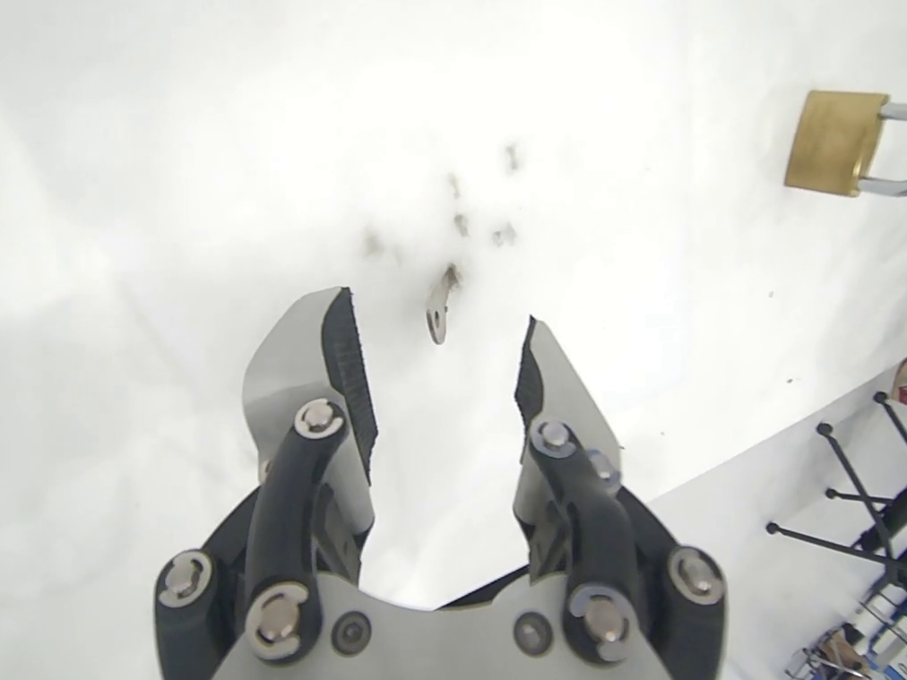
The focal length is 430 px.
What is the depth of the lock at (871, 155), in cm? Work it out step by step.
Real span ≈ 4.3 cm
Opposite edges: (870, 193), (874, 93)
Span in pixels = √((874 - 870)² + (193 - 93)²) = 100 px
Distance = focal length × real span / span in pixels = 430 × 4.3 / 100 = 18.5 cm
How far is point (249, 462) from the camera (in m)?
0.162
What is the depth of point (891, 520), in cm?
168.0
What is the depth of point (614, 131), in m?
0.159
